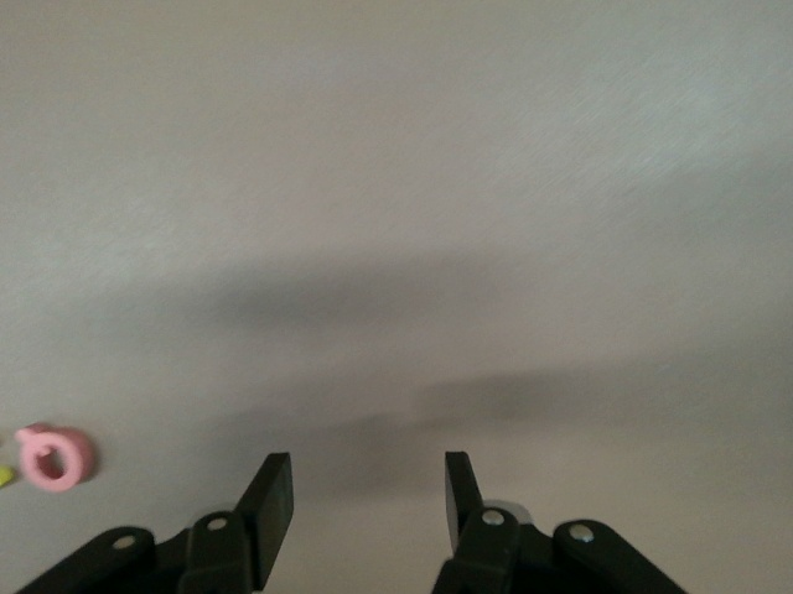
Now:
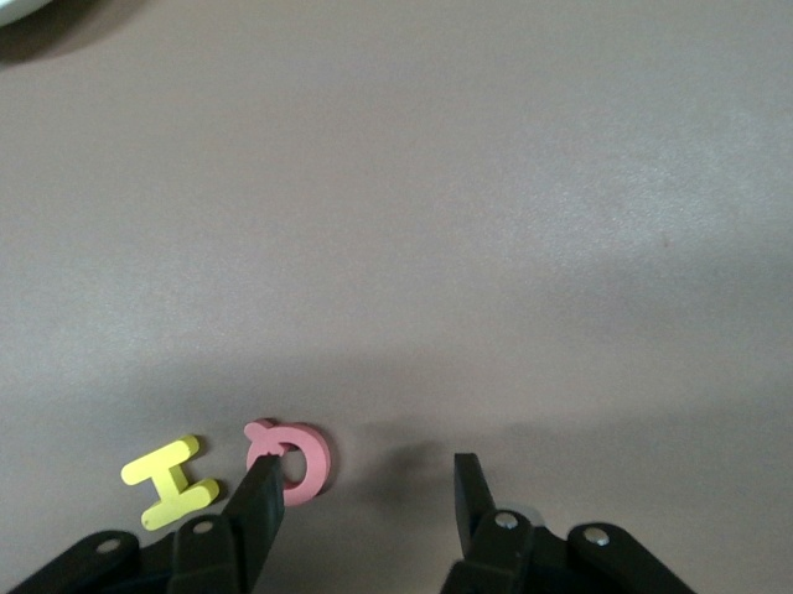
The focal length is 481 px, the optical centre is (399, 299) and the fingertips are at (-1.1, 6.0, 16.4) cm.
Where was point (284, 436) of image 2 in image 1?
[49, 439]
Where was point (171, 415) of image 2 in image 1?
out of view
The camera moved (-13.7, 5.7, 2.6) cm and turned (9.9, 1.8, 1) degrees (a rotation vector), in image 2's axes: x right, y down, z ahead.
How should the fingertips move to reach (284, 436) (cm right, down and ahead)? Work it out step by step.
In image 1: (49, 439)
Lens distortion: small
Corrected for the turn = (49, 439) rotated by (-9.9, -1.8, -1) degrees = (2, 547)
Disparity in x = 2 - 284 = -282 px
Pixels from centre = 2 - 399 = -397 px
Depth = (focal length × move right - pixels from centre × move ahead) / disparity = (481 × (-13.7) - (-397) × 2.6) / (-282) = (-6589.7 - (-1032.2)) / (-282) = -5557.5 / (-282) = 19.7 cm
Right of the camera = (x - centre x) × depth / focal length = (284 - 399) × 19.7 / 481 = -4.7 cm
Down from the camera = (y - centre y) × depth / focal length = (436 - 299) × 19.7 / 481 = 5.6 cm
From the fingertips = (right, down, depth) - fingertips = (-4.7, 5.6, 19.7) - (-1.1, 6.0, 16.4) = (-3.6, -0.4, 3.3) cm
Would the fingertips close on that exact spot? no
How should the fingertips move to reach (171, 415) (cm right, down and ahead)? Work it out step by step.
In image 1: out of view, so can't triangulate
Depth ≈ 20.3 cm
Right of the camera = (x - centre x) × depth / focal length = (171 - 399) × 20.3 / 481 = -9.6 cm
Down from the camera = (y - centre y) × depth / focal length = (415 - 299) × 20.3 / 481 = 4.9 cm
From the fingertips = (right, down, depth) - fingertips = (-9.6, 4.9, 20.3) - (-1.1, 6.0, 16.4) = (-8.5, -1.1, 3.9) cm
Would the fingertips close on that exact spot? no
